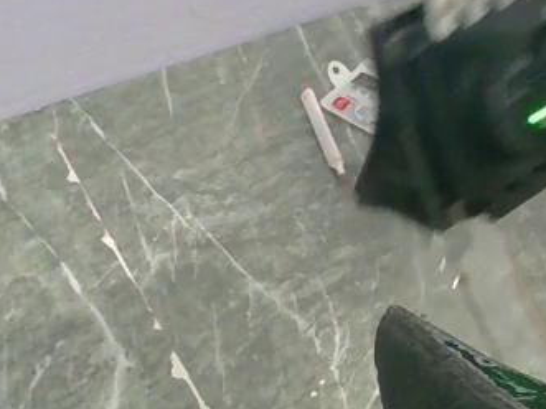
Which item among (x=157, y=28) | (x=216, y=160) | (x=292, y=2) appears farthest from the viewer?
(x=292, y=2)

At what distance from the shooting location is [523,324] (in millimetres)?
529

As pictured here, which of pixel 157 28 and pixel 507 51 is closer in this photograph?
pixel 507 51

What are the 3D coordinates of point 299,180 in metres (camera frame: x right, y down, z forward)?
(0.020, -0.019, 0.595)

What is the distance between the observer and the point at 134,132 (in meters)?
0.612

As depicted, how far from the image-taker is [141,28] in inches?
24.92

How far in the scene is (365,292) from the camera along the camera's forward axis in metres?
0.531

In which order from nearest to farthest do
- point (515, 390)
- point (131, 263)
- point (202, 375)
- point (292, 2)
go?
point (515, 390), point (202, 375), point (131, 263), point (292, 2)

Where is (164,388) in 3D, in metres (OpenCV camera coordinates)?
(-0.073, 0.122, 0.464)

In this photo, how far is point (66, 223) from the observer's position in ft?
1.780

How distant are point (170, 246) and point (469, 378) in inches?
17.61

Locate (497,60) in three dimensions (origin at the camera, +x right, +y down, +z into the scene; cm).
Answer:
(8.7, -5.7, 29.3)

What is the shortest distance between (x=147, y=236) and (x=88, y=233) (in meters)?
0.046

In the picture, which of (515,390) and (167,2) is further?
(167,2)

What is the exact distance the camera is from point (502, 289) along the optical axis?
0.546m

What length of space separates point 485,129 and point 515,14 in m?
0.046

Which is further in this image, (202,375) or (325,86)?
(325,86)

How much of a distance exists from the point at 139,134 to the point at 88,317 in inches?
7.33

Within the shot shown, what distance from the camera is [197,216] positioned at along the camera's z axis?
22.07 inches

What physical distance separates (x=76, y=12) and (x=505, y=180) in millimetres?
404

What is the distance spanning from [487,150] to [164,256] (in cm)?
28.7

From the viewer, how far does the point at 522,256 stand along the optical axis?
1.864 feet

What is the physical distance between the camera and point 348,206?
0.583 meters
